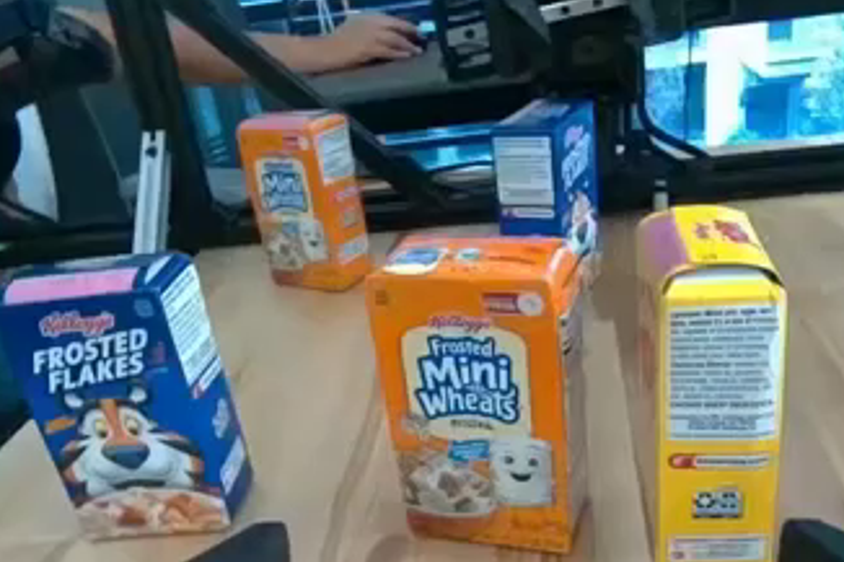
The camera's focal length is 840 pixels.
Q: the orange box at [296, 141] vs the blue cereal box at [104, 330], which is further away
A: the orange box
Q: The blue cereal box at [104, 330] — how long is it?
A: 12.7 centimeters
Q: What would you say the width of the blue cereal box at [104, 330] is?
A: 8.1 centimeters
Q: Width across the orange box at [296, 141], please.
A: 8.3 centimeters
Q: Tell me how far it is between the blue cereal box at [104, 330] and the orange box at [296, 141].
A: 29.2 centimeters
